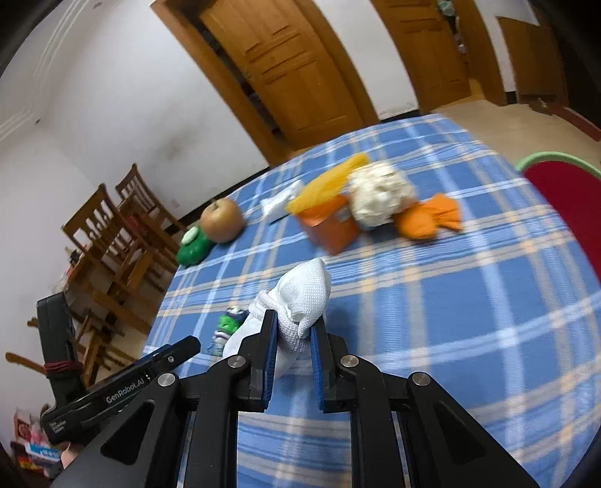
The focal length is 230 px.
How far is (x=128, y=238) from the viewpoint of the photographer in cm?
125.3

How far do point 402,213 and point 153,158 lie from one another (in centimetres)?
231.3

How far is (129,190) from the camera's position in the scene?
5.609ft

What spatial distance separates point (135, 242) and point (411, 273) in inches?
59.83

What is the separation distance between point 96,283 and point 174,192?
1.28m

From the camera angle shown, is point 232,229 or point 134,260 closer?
point 232,229

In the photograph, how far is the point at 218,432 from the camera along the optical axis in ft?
0.14

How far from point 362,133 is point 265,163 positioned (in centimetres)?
163.5

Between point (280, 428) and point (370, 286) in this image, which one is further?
point (370, 286)

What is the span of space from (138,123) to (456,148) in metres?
2.30

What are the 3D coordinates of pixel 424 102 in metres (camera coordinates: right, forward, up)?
(1.014, 1.314, 1.218)

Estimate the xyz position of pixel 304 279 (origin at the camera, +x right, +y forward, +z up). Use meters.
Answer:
(0.005, 0.124, -0.012)

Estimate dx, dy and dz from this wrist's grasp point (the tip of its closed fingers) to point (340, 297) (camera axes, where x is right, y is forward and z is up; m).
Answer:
(0.037, 0.062, 0.003)

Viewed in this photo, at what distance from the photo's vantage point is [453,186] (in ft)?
0.66

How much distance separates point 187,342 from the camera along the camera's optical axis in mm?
185

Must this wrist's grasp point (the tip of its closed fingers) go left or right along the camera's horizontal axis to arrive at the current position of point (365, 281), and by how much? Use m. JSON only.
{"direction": "right", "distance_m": 0.058}

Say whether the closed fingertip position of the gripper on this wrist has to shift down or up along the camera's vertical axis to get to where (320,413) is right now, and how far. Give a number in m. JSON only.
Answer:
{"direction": "down", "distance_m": 0.072}

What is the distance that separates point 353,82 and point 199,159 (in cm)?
143.3

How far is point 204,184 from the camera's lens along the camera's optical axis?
6.624ft

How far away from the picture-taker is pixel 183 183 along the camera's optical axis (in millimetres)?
1994

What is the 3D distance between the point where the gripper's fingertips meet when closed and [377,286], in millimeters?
83

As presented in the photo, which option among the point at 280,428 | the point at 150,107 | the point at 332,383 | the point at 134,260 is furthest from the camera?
the point at 150,107

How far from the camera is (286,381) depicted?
163 millimetres

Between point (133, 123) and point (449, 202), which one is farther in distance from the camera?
point (133, 123)

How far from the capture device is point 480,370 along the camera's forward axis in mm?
97

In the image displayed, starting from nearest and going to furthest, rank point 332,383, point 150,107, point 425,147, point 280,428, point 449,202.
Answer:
point 332,383 < point 280,428 < point 449,202 < point 425,147 < point 150,107

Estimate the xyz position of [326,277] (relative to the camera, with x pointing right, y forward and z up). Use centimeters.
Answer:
(1.7, 12.9, -1.2)
